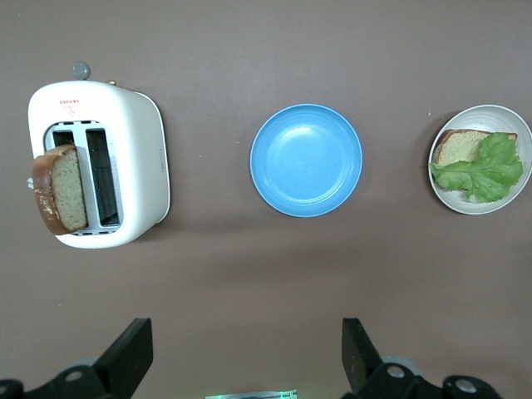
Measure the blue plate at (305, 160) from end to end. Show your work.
Actual span ~ 19.8 cm
Edge pixels: (306, 104), (306, 216)
Span in the image = 216 - 104 = 112 px
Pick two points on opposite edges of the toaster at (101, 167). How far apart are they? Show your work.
Actual span ~ 21.7 cm
Edge pixels: (90, 80), (111, 246)
Span in the image = sqrt((111 - 90)**2 + (246 - 80)**2) = 167 px
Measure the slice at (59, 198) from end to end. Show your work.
Actual span ~ 10.1 cm
Edge pixels: (52, 149), (65, 233)
Span in the image = sqrt((65 - 52)**2 + (233 - 149)**2) = 85 px
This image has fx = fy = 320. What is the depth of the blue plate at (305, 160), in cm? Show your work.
Distance = focal length * actual span / span in the image = 320 * 19.8 / 112 = 56.6 cm
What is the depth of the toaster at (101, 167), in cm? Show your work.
Distance = focal length * actual span / span in the image = 320 * 21.7 / 167 = 41.6 cm
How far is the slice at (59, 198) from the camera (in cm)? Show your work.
Distance = focal length * actual span / span in the image = 320 * 10.1 / 85 = 38.0 cm
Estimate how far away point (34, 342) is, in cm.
63.8
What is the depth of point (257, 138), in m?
0.560
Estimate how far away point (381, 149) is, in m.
0.594
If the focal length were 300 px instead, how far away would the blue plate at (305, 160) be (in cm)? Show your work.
Distance = focal length * actual span / span in the image = 300 * 19.8 / 112 = 53.0 cm
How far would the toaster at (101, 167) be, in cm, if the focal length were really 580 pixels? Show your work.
Distance = focal length * actual span / span in the image = 580 * 21.7 / 167 = 75.4 cm
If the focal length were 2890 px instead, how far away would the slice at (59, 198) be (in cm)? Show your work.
Distance = focal length * actual span / span in the image = 2890 * 10.1 / 85 = 343.4 cm
